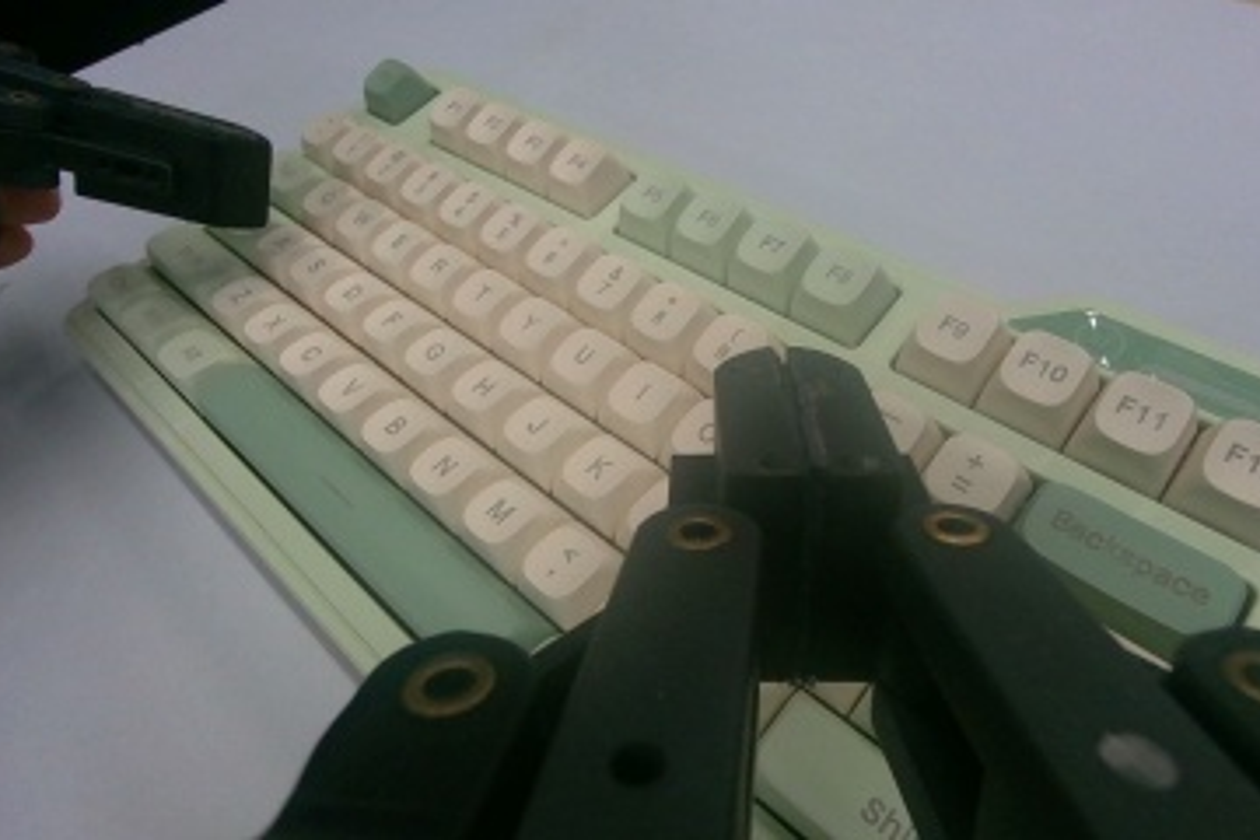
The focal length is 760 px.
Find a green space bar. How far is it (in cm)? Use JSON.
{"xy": [414, 568], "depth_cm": 15.0}
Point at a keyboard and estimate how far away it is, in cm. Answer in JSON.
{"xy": [404, 365], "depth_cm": 18.3}
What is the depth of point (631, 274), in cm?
18.1
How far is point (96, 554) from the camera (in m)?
0.196
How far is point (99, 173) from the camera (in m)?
0.181
